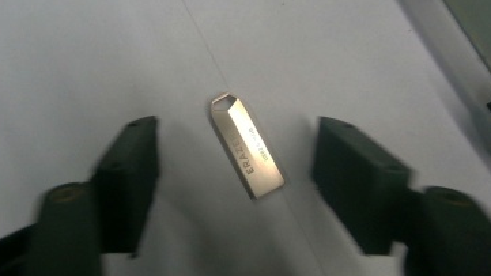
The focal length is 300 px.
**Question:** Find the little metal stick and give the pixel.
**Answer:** (246, 147)

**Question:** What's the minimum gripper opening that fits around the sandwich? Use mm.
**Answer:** No sandwich in this image

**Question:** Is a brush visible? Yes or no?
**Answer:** No

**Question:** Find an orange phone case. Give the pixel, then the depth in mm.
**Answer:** Not in frame

